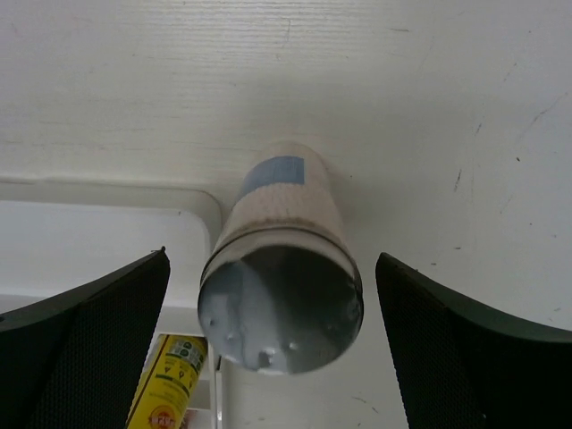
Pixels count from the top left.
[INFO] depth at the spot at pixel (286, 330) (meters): 0.111
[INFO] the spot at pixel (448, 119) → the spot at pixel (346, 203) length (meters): 0.089
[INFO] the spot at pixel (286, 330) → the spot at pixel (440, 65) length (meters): 0.199
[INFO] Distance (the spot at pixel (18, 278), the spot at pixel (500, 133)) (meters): 0.389
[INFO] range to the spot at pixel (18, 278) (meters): 0.289
